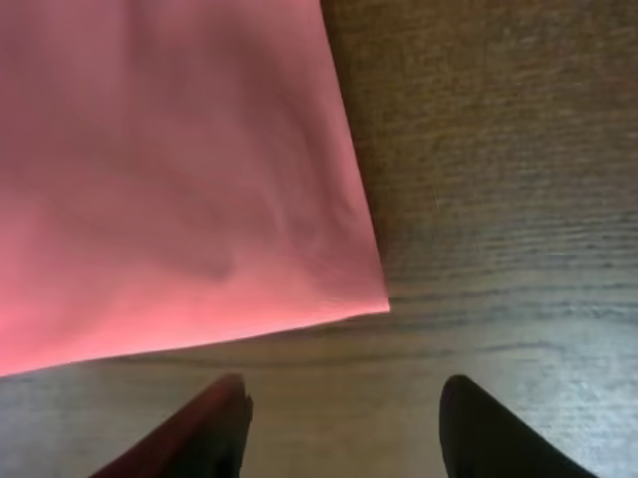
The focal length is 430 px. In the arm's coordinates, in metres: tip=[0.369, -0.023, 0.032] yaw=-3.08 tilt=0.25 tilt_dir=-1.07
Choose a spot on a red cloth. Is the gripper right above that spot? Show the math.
Red cloth: pixel (148, 218)
Where the gripper would land: (357, 320)
Offset right in the image ≈ -0.067 m
Offset up in the image ≈ 0.031 m
Image right, in the arm's axes = (cos(yaw), sin(yaw)) = (cos(-3.08), sin(-3.08)) = (-0.998, -0.062)
Image up, in the arm's axes = (-sin(yaw), cos(yaw)) = (0.062, -0.998)
Move = offset right × image right + offset up × image up = -0.067 × (-0.998, -0.062) + 0.031 × (0.062, -0.998) = (0.069, -0.027) m
Goal = tip + move = (0.369, -0.023) + (0.069, -0.027) = (0.438, -0.050) m
Distance to move = √(0.069² + (-0.027)²) = 0.074 m
Lined up (within 0.02 m)? 0.074 ≥ 0.02, so no
